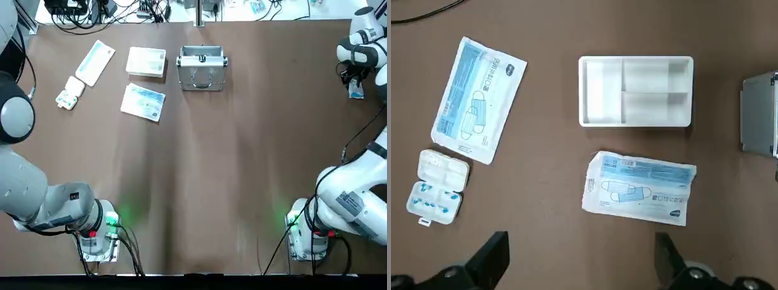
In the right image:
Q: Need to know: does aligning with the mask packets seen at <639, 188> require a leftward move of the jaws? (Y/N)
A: N
